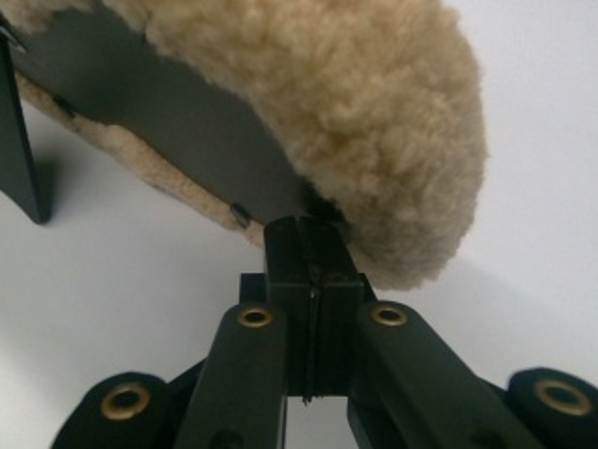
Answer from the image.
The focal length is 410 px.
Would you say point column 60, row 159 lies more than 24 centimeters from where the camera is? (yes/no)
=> no
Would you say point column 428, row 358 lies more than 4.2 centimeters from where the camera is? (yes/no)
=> yes
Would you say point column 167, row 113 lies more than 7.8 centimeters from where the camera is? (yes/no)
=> yes
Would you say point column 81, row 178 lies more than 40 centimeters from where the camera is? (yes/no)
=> no
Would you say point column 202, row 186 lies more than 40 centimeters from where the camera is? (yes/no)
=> no
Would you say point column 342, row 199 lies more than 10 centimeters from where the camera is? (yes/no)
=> no
